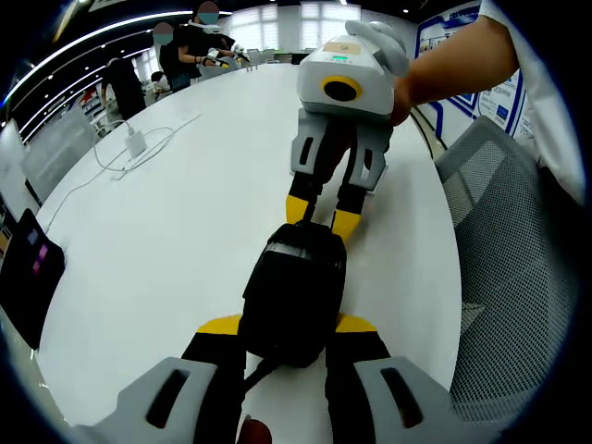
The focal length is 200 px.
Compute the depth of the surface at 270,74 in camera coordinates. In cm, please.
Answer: 86.5 centimeters
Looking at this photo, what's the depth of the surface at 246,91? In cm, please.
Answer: 59.9 centimeters
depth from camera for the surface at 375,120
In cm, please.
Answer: 13.6 centimeters
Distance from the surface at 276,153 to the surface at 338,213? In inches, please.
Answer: 7.0 inches
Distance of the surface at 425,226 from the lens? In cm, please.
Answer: 20.5 centimeters
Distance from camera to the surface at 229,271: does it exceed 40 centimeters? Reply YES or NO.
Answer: NO
